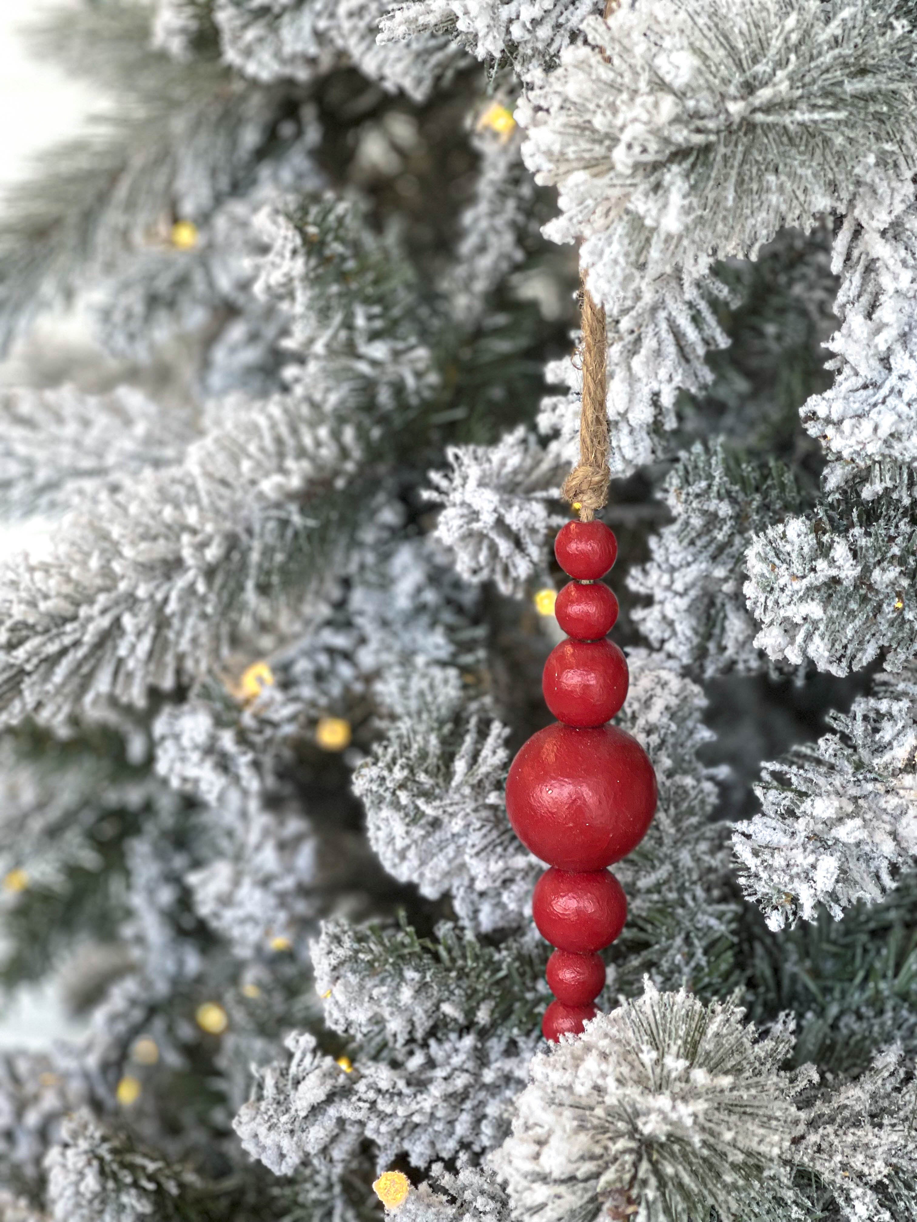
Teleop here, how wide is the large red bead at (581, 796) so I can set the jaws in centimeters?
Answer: 3.8 cm
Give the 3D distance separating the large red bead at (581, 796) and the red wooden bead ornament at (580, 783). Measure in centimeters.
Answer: 0.3 cm
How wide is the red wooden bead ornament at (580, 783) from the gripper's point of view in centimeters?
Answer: 3.8 cm
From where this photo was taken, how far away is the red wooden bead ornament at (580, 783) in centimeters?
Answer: 37.0 cm
